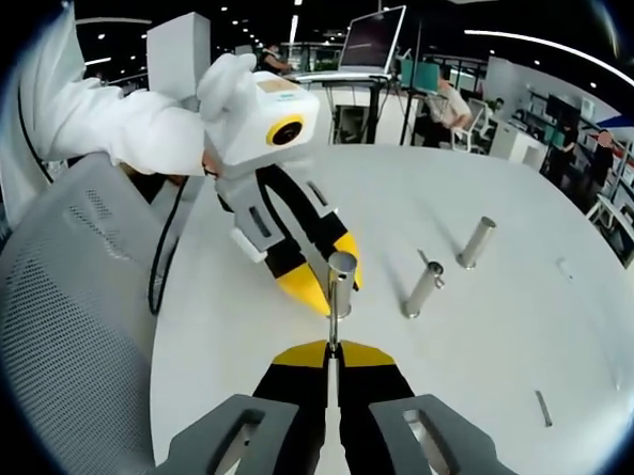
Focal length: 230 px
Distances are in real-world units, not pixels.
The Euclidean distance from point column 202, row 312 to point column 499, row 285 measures thirty-two centimetres.
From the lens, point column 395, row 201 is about thirty-two centimetres away.
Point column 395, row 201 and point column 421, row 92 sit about one hundred sixty-six centimetres from each other.
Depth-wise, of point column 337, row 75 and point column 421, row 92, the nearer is point column 337, row 75.
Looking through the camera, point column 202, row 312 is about eighteen centimetres away.
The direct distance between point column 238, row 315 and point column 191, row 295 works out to six centimetres.
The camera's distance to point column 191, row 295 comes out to twenty centimetres.
